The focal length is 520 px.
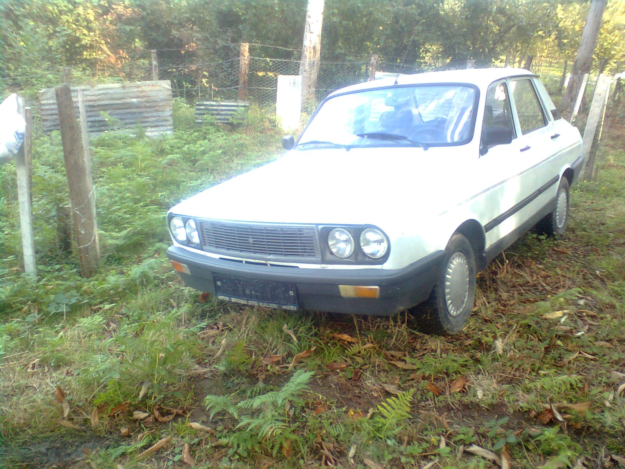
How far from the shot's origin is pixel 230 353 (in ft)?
10.4

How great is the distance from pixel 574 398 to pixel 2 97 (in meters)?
11.8

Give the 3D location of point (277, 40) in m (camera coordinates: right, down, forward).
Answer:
(-1.21, -6.72, 17.98)

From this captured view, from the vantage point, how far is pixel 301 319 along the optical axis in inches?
138

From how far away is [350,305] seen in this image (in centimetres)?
286

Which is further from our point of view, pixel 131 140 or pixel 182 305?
pixel 131 140

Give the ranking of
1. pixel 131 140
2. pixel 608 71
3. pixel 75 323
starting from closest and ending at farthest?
pixel 75 323
pixel 131 140
pixel 608 71

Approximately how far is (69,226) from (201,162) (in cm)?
352

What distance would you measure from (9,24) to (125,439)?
45.9 feet

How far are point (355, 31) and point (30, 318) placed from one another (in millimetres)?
17594

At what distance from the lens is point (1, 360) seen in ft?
10.9

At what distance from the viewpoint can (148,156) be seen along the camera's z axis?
7.76 metres

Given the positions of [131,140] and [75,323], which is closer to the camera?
[75,323]

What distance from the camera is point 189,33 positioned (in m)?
16.3

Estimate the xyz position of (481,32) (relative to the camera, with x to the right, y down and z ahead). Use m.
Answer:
(7.21, -8.63, 22.16)

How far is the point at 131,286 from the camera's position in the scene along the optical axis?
424cm

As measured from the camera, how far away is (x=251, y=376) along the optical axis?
305 centimetres

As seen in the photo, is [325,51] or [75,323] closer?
[75,323]

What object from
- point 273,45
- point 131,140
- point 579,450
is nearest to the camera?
point 579,450

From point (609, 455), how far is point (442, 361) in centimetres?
96

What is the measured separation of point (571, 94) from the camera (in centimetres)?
1098

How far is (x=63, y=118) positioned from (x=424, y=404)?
342cm

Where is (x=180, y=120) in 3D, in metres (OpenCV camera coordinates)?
(-2.76, -2.39, 10.82)
